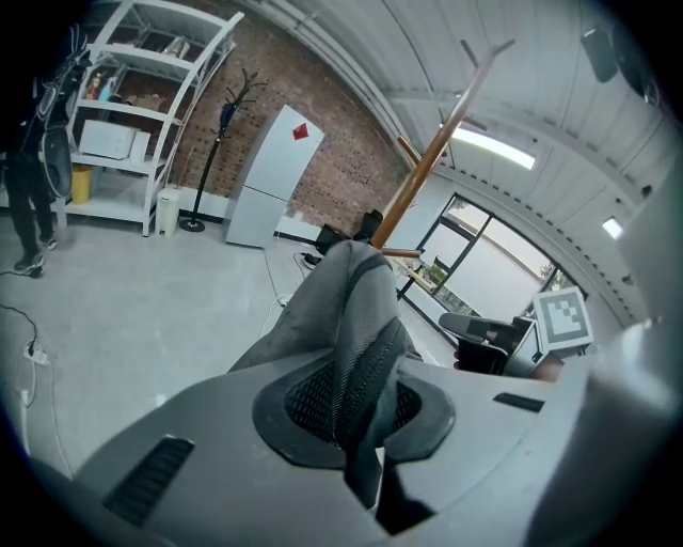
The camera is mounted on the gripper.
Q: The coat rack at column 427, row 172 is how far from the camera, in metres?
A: I'd estimate 0.28 metres.
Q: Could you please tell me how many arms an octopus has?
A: Eight arms
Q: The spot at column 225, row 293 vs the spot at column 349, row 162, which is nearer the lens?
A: That's the spot at column 225, row 293.
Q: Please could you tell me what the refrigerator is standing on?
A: It is standing on a smooth, pale grey floor.
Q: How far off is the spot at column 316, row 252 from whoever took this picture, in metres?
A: Depth: 2.71 metres.
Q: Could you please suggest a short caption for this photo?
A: Fisheye view of a workshop-like room
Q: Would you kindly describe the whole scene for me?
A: This is a tilted fisheye view of a bright room with a pale floor, a brick wall and large windows. A white shelving unit, a dark coat stand and a pale refrigerator with a red diamond decoration are along the wall, and a person in dark clothes is partly visible at the left. A grey fabric-like form and a smooth grey surface with black mesh fill the foreground.
